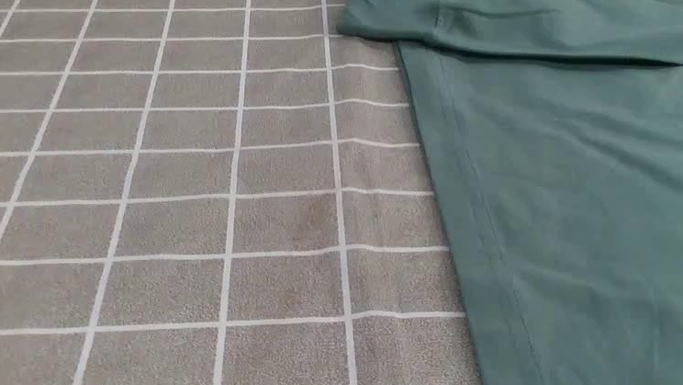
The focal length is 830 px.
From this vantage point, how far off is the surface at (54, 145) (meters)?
0.410 m.
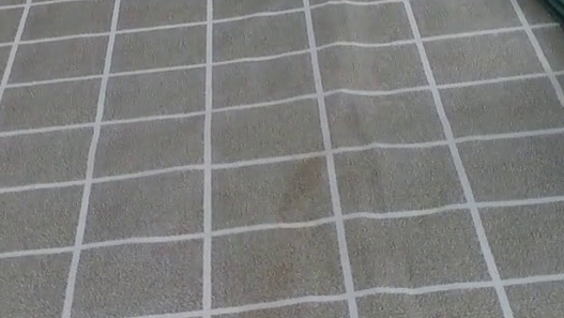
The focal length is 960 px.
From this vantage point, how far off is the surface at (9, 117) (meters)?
0.422 m.
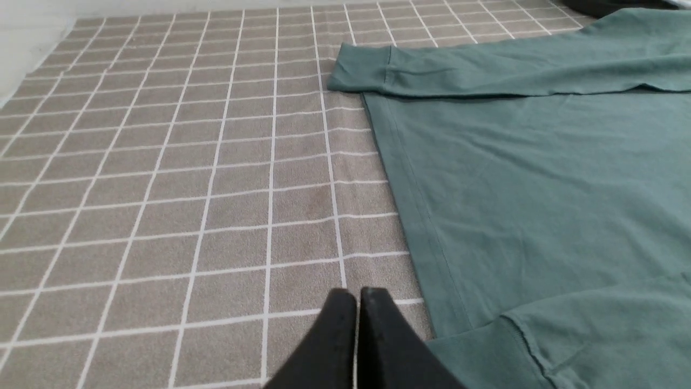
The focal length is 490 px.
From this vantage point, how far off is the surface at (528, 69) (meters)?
0.500 m.
